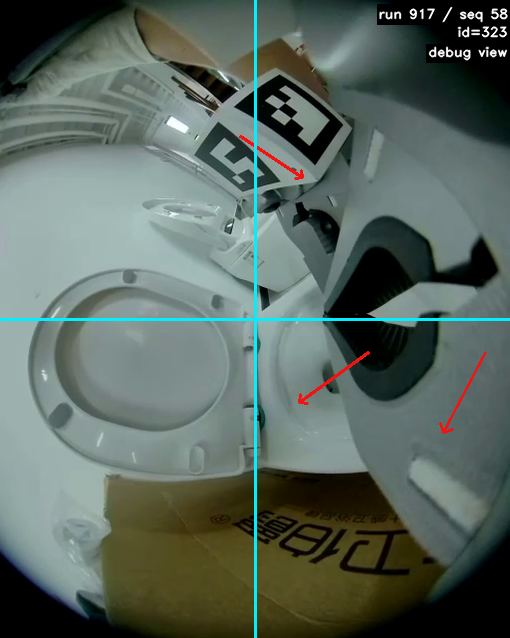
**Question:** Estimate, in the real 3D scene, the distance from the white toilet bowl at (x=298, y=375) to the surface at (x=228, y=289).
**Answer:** 24.6 in

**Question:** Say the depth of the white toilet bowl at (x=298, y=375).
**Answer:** 14.1 in

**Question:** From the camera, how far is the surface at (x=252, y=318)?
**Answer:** 15.1 in

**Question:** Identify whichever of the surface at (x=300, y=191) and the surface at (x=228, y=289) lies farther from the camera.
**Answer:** the surface at (x=228, y=289)

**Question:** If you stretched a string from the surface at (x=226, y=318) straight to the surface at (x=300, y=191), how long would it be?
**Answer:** 11.2 in

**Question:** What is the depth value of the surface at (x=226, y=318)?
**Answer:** 13.5 in

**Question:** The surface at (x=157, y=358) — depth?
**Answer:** 9.0 in

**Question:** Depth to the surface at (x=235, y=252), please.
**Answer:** 29.3 in

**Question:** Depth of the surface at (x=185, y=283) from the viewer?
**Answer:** 12.7 in

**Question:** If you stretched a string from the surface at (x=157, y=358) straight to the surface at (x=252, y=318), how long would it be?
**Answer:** 9.3 in

